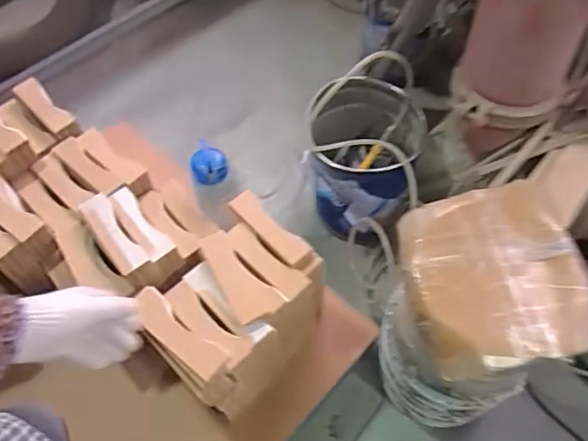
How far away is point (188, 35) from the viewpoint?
1.981 m

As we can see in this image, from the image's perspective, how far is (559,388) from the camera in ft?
3.946

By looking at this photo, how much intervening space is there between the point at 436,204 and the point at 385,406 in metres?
0.548

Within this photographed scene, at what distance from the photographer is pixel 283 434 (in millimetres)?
1085

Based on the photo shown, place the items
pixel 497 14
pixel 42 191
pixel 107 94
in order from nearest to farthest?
pixel 497 14
pixel 42 191
pixel 107 94

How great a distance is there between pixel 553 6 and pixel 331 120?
2.222 ft

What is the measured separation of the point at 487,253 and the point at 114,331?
556 mm

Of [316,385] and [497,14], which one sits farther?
[316,385]

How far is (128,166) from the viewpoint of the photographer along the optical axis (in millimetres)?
1140

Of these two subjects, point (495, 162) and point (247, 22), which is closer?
point (495, 162)

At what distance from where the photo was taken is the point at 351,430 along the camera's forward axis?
118.5 centimetres

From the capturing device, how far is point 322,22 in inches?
78.98

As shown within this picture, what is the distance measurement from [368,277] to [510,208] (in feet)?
1.881

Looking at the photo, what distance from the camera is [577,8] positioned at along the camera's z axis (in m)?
0.881

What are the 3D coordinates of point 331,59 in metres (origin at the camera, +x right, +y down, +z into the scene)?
(0.138, -0.593, 1.922)

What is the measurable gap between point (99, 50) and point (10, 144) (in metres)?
0.889

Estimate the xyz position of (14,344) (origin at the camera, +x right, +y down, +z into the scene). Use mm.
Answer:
(-263, 117, 510)

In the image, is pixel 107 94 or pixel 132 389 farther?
pixel 107 94

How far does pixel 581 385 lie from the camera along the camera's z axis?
1188 millimetres

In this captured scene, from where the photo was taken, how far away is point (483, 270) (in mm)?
800

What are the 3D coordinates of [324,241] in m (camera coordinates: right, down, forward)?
(0.087, 0.058, 1.461)

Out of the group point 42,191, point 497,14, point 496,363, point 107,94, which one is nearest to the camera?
point 496,363

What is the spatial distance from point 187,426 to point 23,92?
2.696 ft
